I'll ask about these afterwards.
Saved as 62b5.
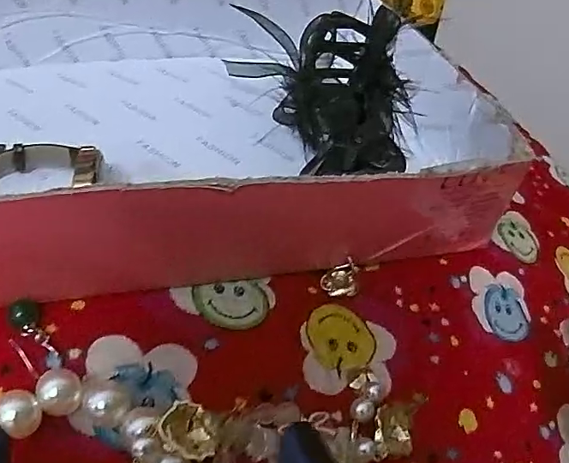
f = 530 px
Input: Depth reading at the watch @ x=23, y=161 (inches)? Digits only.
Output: 7.4
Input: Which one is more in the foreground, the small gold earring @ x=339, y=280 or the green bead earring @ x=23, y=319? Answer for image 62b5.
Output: green bead earring
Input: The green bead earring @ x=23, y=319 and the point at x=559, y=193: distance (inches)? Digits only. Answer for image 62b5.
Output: 12.8
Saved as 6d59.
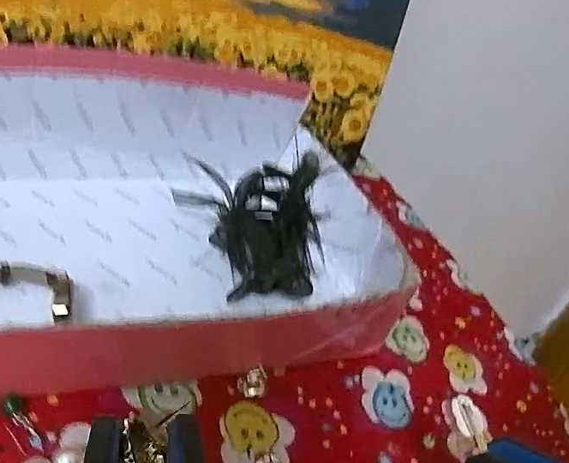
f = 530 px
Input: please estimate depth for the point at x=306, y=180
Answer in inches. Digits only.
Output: 11.1
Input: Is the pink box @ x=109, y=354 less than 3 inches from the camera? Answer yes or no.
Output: No
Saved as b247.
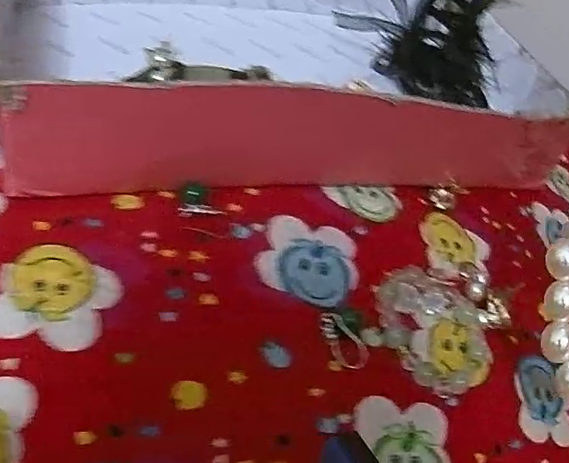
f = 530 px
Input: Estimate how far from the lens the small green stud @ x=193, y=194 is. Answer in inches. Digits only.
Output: 7.4
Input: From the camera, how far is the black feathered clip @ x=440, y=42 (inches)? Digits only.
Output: 10.7
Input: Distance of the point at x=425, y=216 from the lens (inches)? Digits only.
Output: 9.2
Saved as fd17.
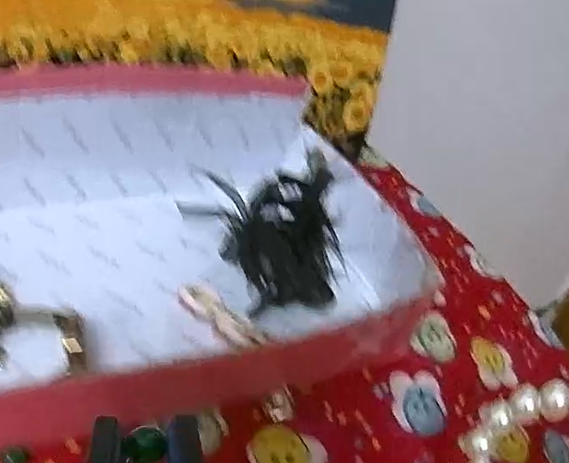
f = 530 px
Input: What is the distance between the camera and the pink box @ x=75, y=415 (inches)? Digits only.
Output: 6.9
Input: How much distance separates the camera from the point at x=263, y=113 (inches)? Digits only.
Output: 13.4
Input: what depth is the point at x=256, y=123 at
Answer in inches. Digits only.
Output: 13.5
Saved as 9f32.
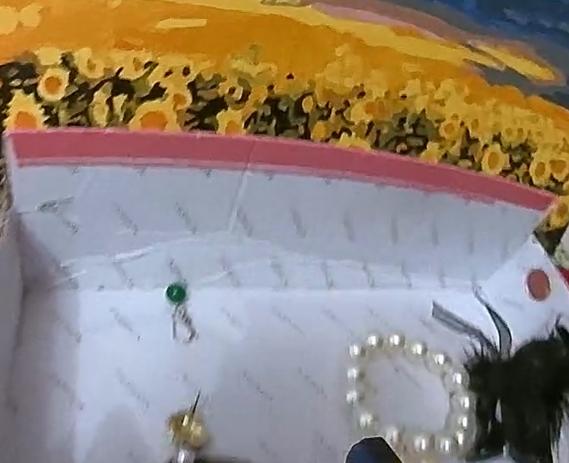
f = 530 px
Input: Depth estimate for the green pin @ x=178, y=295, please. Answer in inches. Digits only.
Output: 9.9
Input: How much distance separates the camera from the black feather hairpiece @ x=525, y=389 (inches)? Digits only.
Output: 8.5
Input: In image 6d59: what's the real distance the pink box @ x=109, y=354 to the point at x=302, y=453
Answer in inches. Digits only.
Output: 4.1
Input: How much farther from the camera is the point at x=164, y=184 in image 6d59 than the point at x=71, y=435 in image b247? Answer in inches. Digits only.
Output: 9.2
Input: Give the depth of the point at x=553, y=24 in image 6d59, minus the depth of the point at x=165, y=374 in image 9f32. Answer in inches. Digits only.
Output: 15.2
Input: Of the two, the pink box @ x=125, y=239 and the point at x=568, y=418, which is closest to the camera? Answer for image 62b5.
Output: pink box @ x=125, y=239
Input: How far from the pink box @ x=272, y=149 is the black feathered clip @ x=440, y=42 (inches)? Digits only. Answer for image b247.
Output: 5.6
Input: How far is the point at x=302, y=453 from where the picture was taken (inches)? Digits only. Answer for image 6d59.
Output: 9.1
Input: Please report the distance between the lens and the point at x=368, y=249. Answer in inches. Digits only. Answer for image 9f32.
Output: 11.0
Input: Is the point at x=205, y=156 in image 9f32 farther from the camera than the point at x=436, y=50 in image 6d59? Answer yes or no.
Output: No
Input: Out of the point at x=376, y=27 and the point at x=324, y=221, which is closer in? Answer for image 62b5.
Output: point at x=324, y=221
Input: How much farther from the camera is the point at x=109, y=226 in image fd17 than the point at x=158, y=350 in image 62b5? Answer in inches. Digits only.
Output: 5.7
